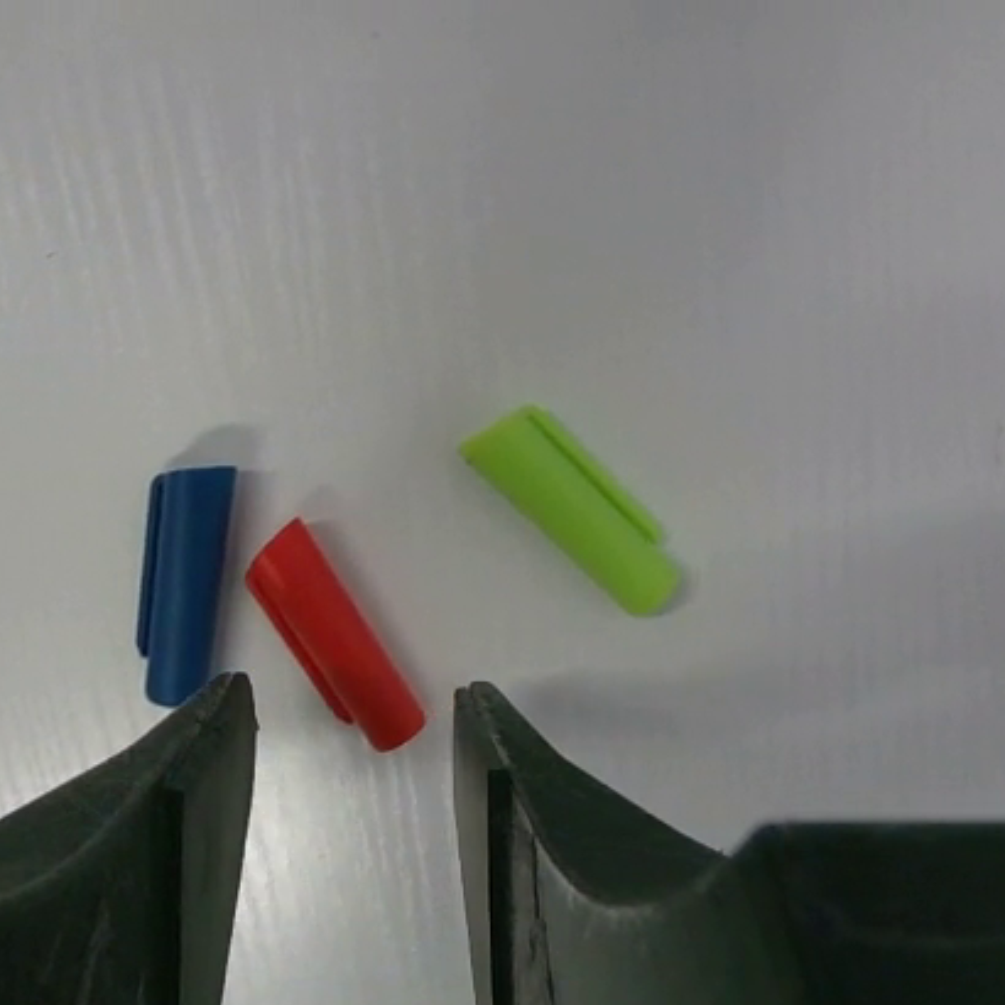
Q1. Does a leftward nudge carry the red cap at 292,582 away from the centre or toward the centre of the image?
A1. Away from the centre

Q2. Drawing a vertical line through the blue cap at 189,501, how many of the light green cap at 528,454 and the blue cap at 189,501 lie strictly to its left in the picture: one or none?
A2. None

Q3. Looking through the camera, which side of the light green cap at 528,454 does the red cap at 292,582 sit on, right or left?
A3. Left

